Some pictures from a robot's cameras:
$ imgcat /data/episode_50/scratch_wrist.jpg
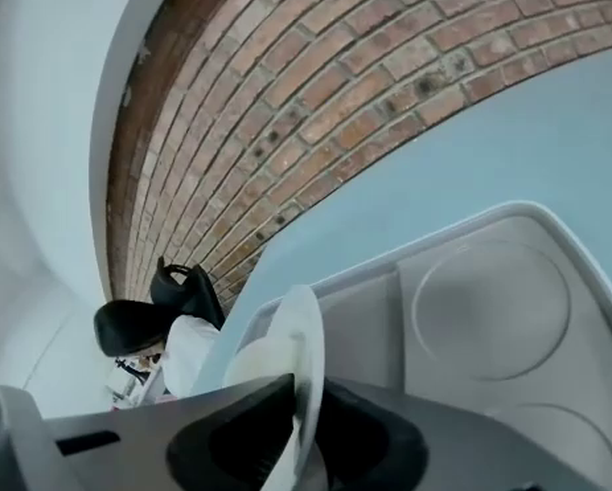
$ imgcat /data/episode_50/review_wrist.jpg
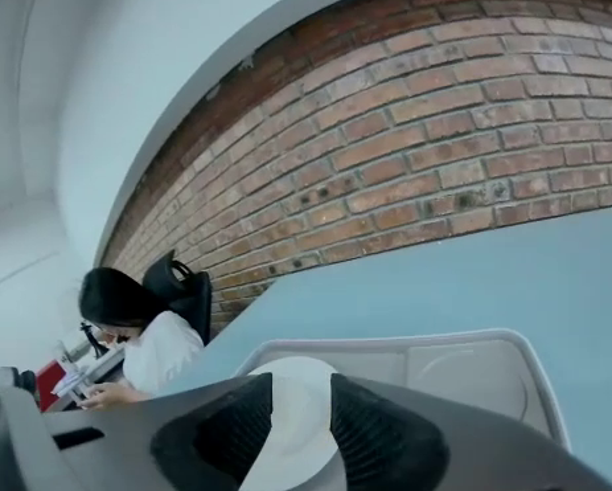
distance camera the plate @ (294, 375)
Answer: Looks like 21.0 cm.
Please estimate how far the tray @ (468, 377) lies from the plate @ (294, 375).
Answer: About 18.6 cm, straight-line.
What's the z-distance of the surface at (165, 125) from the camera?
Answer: It's roughly 59.2 cm from the lens.
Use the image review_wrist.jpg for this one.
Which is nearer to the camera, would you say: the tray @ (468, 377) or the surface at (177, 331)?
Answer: The closer one is the tray @ (468, 377).
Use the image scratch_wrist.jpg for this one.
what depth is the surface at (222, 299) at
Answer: Its depth is about 103.2 cm.
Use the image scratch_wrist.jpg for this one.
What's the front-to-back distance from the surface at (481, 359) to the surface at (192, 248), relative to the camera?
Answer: The gap is 74.9 cm.
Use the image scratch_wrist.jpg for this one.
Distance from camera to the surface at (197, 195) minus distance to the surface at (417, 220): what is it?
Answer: About 41.8 cm further away.
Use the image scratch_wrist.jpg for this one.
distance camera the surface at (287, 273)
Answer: Roughly 37.5 cm from the viewpoint.
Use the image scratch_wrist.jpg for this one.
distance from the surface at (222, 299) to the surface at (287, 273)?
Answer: My estimate is 82.1 cm.
